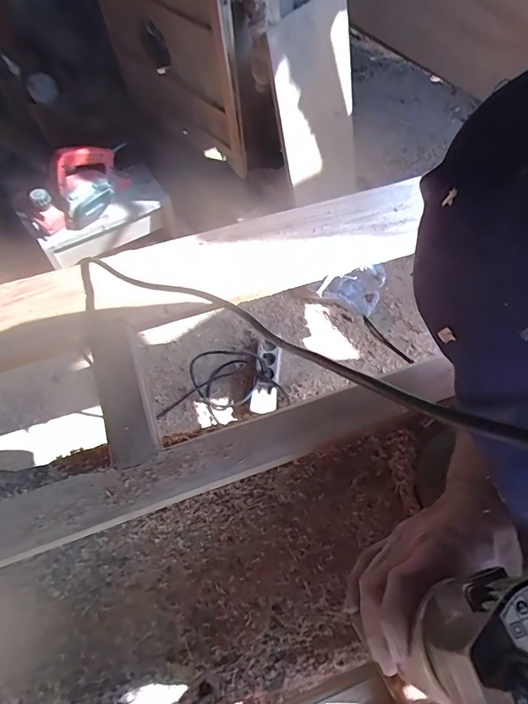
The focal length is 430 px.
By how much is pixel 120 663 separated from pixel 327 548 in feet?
0.721

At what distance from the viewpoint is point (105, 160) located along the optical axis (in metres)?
1.165

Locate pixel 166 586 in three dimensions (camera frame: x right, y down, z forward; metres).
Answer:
(-0.098, 0.234, 0.425)

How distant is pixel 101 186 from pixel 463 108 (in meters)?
1.304

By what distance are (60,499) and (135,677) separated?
6.89 inches

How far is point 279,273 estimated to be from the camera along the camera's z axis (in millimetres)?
555

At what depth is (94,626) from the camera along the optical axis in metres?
0.410

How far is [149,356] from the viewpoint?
1.119 m

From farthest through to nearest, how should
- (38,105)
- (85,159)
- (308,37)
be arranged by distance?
(38,105), (85,159), (308,37)

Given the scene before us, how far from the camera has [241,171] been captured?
113.5 cm

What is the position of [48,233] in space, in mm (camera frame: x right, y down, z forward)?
(-593, -326, 1173)

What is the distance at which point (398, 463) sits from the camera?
465 millimetres

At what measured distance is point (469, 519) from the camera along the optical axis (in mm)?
318

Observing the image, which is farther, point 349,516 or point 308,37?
point 308,37

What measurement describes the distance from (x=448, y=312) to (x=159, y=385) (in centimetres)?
100.2

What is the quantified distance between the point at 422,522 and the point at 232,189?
1087 millimetres

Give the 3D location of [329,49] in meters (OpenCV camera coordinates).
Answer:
(0.153, -0.707, 0.998)

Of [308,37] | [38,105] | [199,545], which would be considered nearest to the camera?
[199,545]

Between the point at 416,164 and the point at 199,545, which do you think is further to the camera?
the point at 416,164

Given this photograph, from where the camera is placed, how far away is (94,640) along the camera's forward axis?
40.5cm

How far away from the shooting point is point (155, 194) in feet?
4.055

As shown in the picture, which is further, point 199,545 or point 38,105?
point 38,105

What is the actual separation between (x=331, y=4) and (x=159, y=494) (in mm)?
1080
